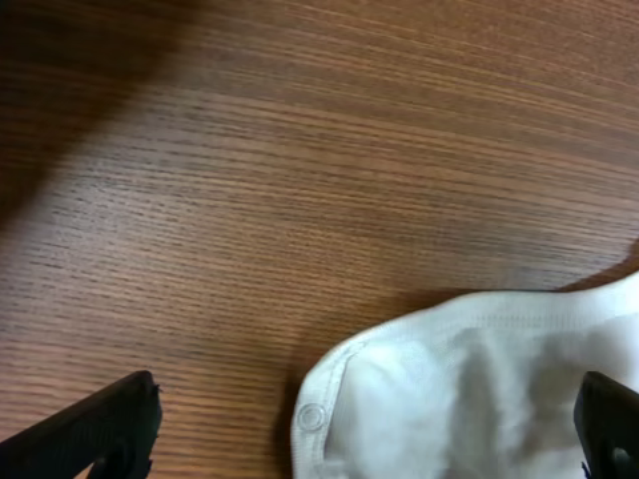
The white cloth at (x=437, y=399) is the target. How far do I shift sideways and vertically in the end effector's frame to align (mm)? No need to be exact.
right 26, down 54
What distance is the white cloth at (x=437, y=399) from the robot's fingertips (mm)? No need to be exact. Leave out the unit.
77
